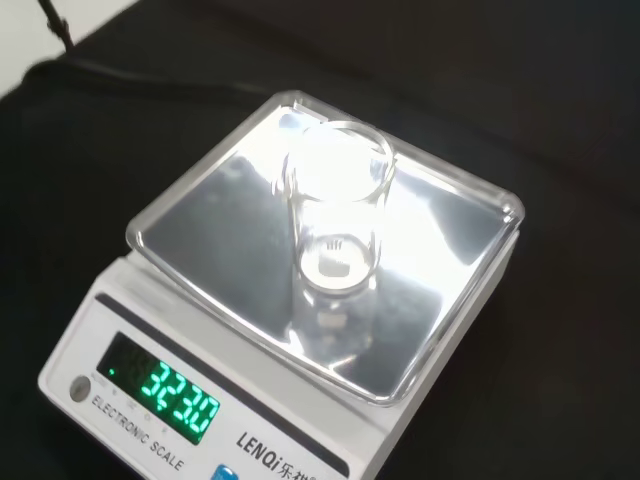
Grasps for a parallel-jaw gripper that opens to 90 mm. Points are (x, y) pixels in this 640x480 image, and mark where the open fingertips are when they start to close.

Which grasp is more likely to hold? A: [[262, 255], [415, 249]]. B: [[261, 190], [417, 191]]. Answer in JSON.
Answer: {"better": "B", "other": "slips"}

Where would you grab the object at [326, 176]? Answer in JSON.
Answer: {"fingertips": [[267, 190], [410, 189]]}

